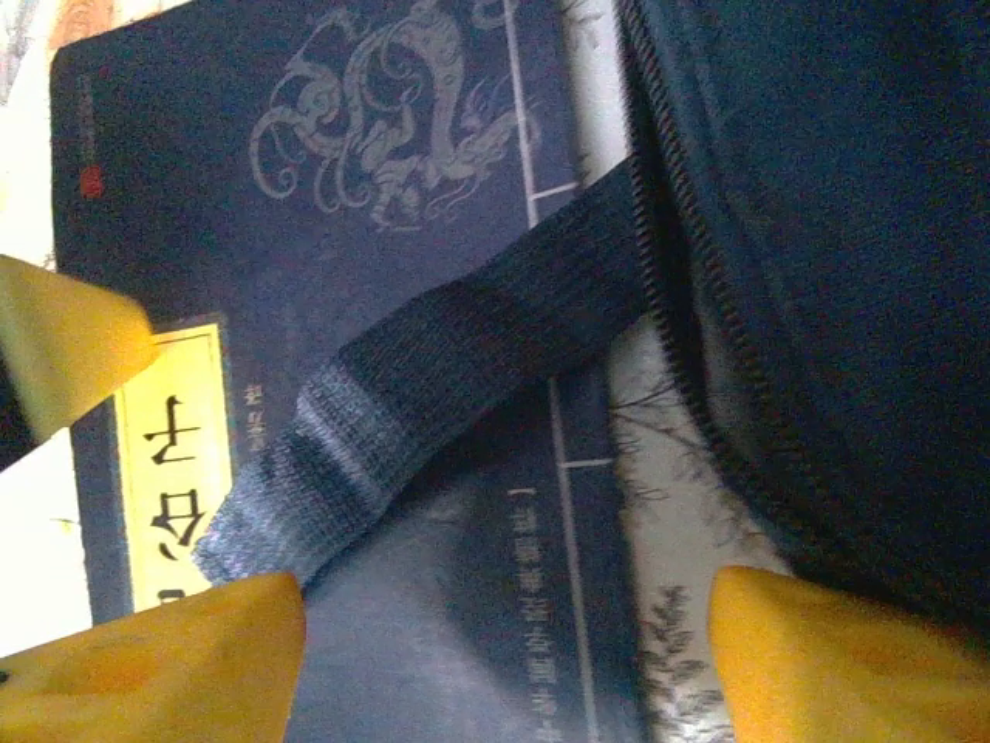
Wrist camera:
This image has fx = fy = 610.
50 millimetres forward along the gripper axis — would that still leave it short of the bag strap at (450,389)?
No
